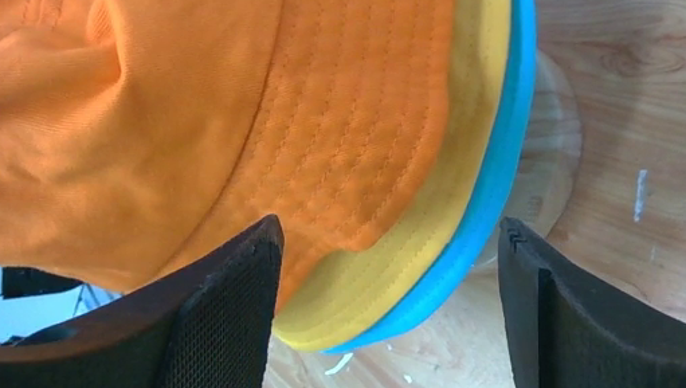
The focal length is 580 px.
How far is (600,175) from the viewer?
28.8 cm

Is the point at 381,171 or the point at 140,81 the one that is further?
the point at 381,171

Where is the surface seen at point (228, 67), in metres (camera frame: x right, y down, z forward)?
(-0.031, -0.035, 0.165)

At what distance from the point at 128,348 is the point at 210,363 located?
0.03m

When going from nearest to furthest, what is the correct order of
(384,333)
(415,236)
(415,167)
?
1. (415,167)
2. (415,236)
3. (384,333)

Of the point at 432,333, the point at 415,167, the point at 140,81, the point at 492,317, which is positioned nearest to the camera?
the point at 140,81

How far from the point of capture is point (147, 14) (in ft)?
0.50

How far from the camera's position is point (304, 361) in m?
0.46

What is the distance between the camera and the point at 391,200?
181 millimetres

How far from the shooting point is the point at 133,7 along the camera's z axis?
0.15m

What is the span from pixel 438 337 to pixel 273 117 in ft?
0.76

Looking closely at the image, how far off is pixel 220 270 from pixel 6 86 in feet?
0.31

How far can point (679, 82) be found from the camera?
0.857ft

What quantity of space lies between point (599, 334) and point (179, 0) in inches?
5.23

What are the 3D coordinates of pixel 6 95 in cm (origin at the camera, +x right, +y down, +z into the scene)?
(-8.7, -2.6, 16.0)

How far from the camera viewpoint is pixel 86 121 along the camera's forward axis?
0.525 feet

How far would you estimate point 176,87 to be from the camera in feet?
0.53

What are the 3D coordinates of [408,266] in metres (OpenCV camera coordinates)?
(0.026, 0.027, 0.220)

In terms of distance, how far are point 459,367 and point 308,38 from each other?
242mm

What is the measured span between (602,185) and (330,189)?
0.576 ft

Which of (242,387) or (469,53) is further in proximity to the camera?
(469,53)

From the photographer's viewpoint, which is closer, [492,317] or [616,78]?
[616,78]

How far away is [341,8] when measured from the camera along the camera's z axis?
0.17m
